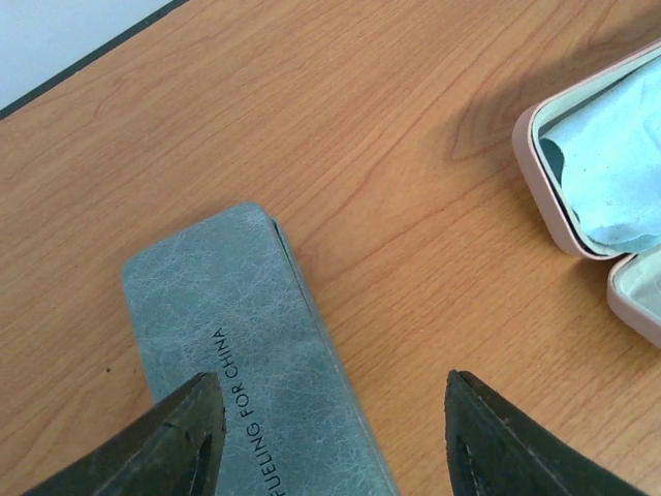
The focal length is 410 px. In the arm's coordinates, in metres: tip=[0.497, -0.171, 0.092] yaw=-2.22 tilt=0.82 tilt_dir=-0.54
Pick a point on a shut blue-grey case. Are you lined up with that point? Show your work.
Shut blue-grey case: at (238, 310)
Spot straight below the gripper: (348, 402)
Offset right in the image ~ -0.040 m
Offset up in the image ~ 0.031 m
Image right, in the arm's axes = (cos(yaw), sin(yaw)) = (cos(-2.22), sin(-2.22)) = (-0.605, -0.797)
Image up, in the arm's axes = (-sin(yaw), cos(yaw)) = (0.797, -0.605)
Move = offset right * image right + offset up * image up = -0.040 * (-0.605, -0.797) + 0.031 * (0.797, -0.605) = (0.049, 0.013) m
Target = tip + move = (0.497, -0.171) + (0.049, 0.013) = (0.546, -0.158) m
Length of the move = sqrt(0.049**2 + 0.013**2) = 0.051 m
Lined up (within 0.02 m)? 0.051 >= 0.02, so no
